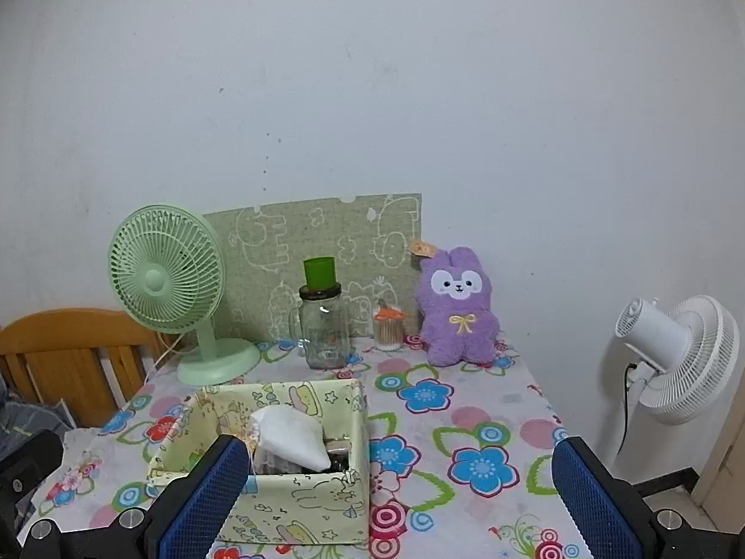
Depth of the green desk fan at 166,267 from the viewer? 46.6 cm
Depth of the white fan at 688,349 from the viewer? 57.6 cm
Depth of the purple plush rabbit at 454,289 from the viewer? 63.3 cm
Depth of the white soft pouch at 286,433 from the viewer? 33.5 cm
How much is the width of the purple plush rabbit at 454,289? 11.9 cm
